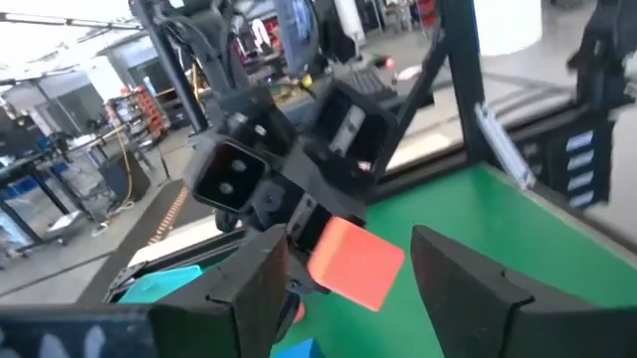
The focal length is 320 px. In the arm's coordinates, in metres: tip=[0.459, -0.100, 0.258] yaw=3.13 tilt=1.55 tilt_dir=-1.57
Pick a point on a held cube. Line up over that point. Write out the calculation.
Held cube: at (355, 263)
Spot straight below the gripper: below the image
Error right in the image ≈ -0.003 m
Error up in the image ≈ 0.020 m
Image right, in the arm's axes = (cos(yaw), sin(yaw)) = (cos(3.13), sin(3.13)) = (-1.000, 0.012)
Image up, in the arm's axes = (-sin(yaw), cos(yaw)) = (-0.012, -1.000)
Move = error right × image right + error up × image up = -0.003 × (-1.000, 0.012) + 0.020 × (-0.012, -1.000) = (0.003, -0.020) m
Goal = tip + move = (0.459, -0.100) + (0.003, -0.020) = (0.462, -0.120) m
Length of the move = √(0.003² + (-0.020)²) = 0.02022 m
Already lined up (within 0.02 m)? 0.02022 ≥ 0.02, so no
